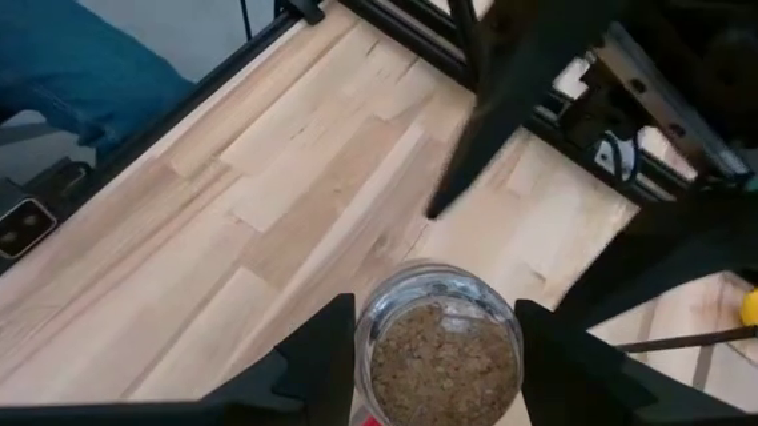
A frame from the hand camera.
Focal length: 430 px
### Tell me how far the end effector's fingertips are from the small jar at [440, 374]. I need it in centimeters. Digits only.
2.5

